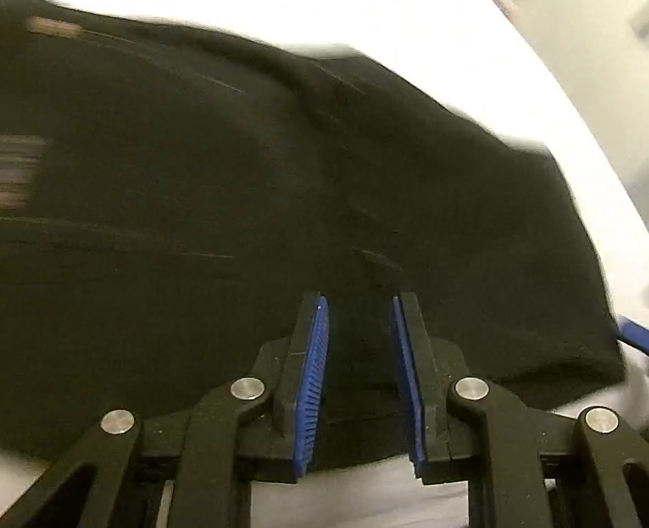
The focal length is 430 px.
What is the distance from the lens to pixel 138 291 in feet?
0.551

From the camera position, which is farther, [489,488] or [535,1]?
[535,1]

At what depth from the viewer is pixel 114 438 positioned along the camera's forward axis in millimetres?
66

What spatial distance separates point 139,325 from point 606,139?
1731mm

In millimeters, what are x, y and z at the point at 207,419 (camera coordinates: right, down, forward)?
(-21, 29, 73)

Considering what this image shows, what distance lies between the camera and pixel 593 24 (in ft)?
4.396

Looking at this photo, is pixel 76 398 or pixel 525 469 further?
pixel 76 398

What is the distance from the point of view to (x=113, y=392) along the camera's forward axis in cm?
14.6

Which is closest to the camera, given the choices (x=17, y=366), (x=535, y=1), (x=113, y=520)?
(x=113, y=520)

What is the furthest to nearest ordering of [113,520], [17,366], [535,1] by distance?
1. [535,1]
2. [17,366]
3. [113,520]

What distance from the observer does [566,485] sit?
0.210ft

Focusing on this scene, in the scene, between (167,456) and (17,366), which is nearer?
(167,456)

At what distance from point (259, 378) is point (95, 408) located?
0.097 metres

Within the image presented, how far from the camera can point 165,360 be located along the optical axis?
160 mm

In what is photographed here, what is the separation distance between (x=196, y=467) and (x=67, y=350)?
11.6 centimetres

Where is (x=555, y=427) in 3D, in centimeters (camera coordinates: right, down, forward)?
(4.3, 3.3, 7.0)

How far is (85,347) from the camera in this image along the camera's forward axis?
5.86 inches

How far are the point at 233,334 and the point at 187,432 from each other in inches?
4.24

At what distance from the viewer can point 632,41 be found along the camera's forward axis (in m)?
1.190

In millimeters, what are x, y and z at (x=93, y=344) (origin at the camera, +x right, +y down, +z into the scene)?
(-91, 34, 151)

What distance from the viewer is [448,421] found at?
2.99 inches

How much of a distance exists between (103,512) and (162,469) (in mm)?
19

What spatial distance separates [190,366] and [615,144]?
1702 millimetres
